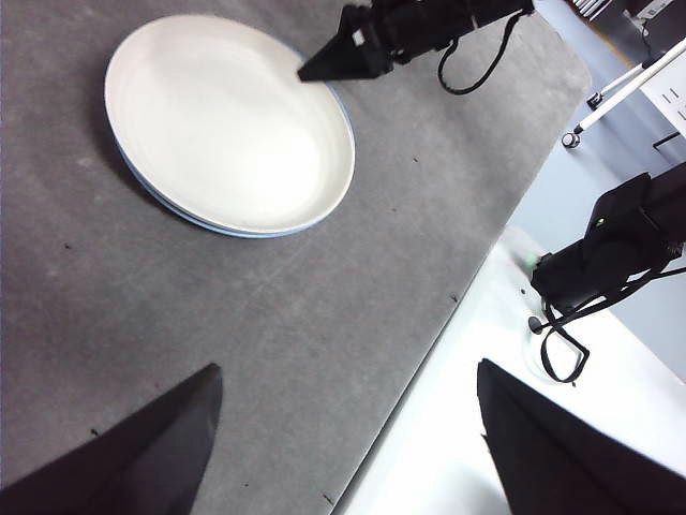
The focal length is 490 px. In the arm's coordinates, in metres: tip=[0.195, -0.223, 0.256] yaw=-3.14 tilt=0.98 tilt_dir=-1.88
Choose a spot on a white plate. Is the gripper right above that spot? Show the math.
White plate: at (241, 147)
Going straight down, the gripper lands at: (198, 485)
Gap right in the image ~ -0.010 m (measured in the arm's xy plane; from this camera angle, the point appears right of the landing spot)
Gap up in the image ~ 0.267 m
Image right, in the arm's axes = (cos(yaw), sin(yaw)) = (cos(-3.14), sin(-3.14)) = (-1.000, -0.002)
Image up, in the arm's axes = (-sin(yaw), cos(yaw)) = (0.002, -1.000)
Move = gap right * image right + gap up * image up = -0.010 * (-1.000, -0.002) + 0.267 * (0.002, -1.000) = (0.011, -0.267) m
Target = tip + move = (0.195, -0.223) + (0.011, -0.267) = (0.206, -0.490) m
Length of the move = sqrt(0.011**2 + (-0.267)**2) = 0.267 m
Lined up (within 0.02 m)? 0.267 >= 0.02, so no
